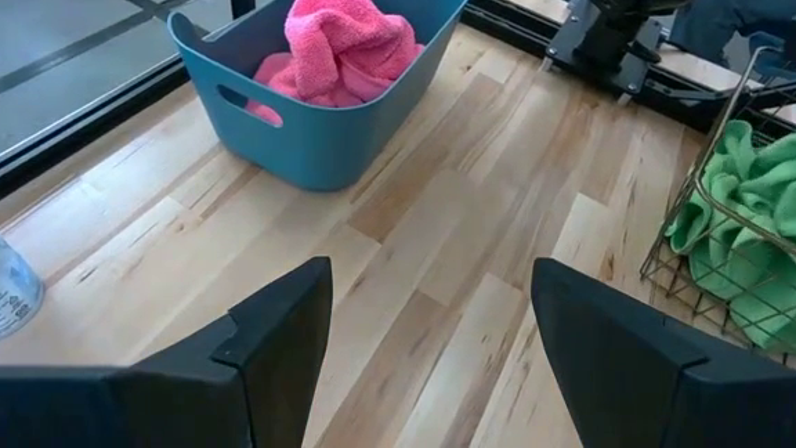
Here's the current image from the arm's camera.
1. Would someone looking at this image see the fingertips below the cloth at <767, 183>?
Yes.
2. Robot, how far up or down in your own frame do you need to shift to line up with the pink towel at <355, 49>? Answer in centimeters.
Approximately 4.8 centimetres up.
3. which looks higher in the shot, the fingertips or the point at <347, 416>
In the shot, the fingertips appear higher than the point at <347, 416>.
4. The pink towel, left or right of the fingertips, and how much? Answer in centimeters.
About 5.0 centimetres to the left, I think.
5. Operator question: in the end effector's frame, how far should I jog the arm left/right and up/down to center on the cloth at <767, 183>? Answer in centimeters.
The gripper should go 31.0 centimetres to the right and 5.9 centimetres down.
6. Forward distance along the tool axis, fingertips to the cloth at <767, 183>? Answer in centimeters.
27.0 centimetres in the pointing direction.
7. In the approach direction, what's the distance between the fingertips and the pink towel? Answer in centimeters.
Around 34.9 centimetres to go.
